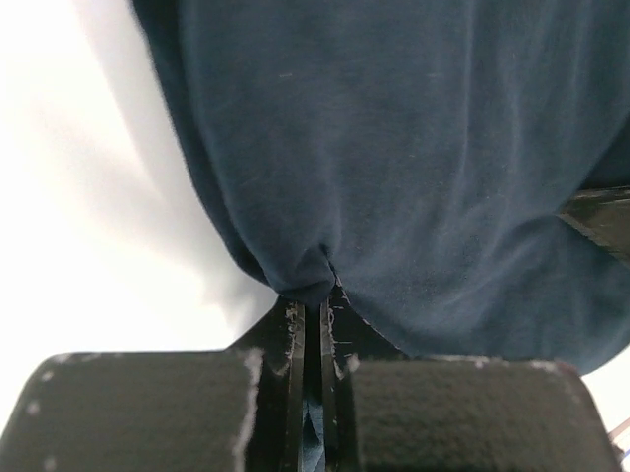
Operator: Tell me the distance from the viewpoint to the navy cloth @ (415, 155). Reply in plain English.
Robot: The estimated depth of the navy cloth @ (415, 155) from the camera is 14.2 cm.
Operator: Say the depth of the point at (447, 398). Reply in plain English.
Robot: The range from the camera to the point at (447, 398) is 3.2 cm.
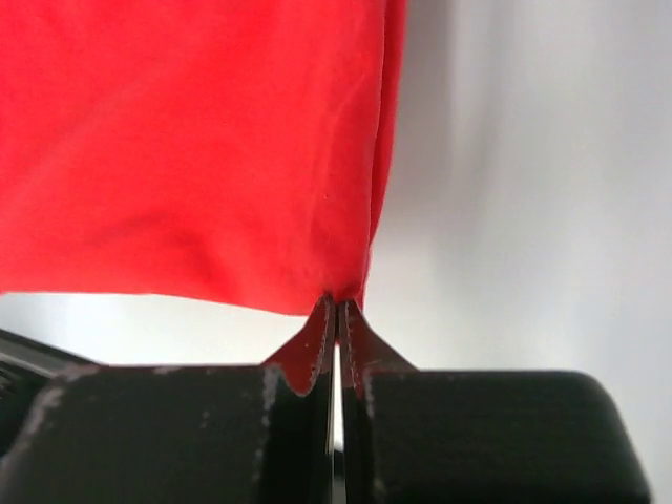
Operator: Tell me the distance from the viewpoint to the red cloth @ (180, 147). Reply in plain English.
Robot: The estimated depth of the red cloth @ (180, 147) from the camera is 22.0 cm.
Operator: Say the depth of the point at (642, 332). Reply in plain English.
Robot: The range from the camera to the point at (642, 332) is 19.5 cm.
